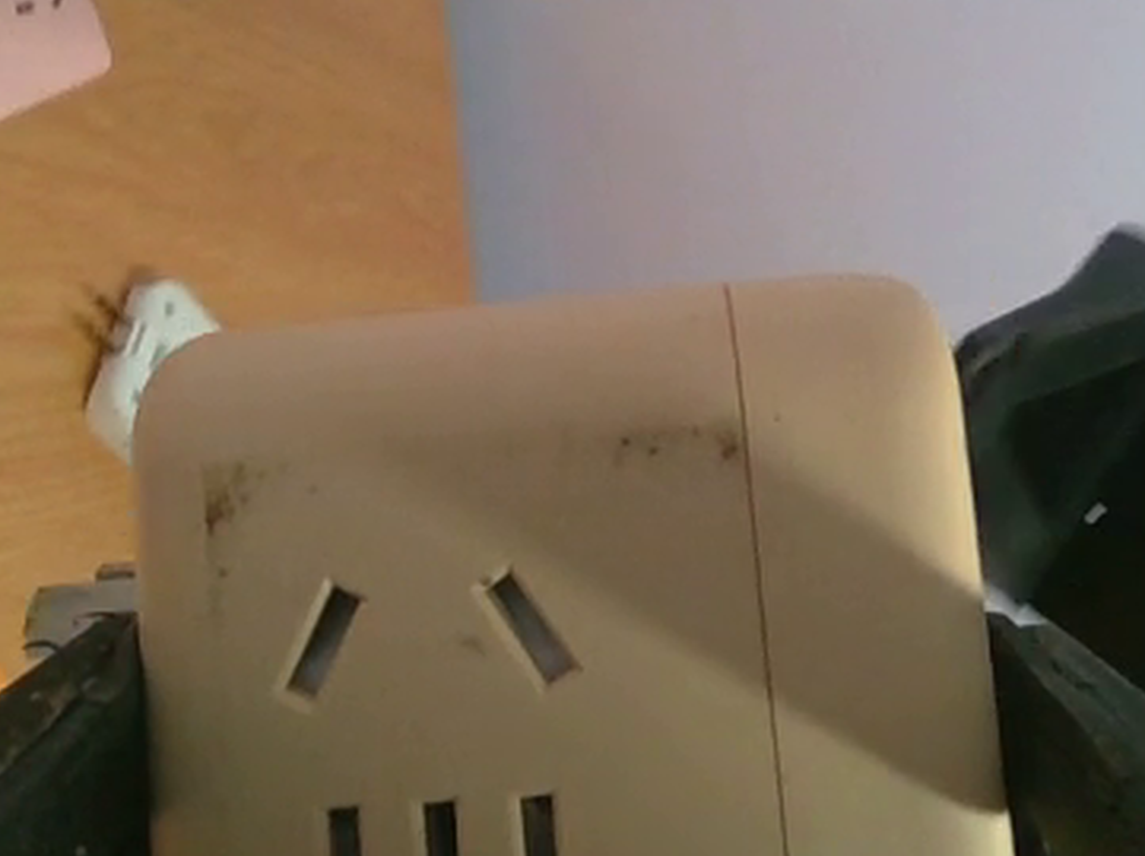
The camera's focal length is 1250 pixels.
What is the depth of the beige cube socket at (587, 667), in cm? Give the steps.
Physical span ≈ 5.6 cm
Opposite edges: (152, 695), (984, 643)
Span in pixels = √((984 - 152)² + (695 - 643)²) = 834 px
Distance = focal length · physical span / span in pixels = 1250 · 5.6 / 834 = 8.4 cm
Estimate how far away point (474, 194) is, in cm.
86.5
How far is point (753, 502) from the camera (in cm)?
8.2
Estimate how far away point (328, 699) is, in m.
0.081
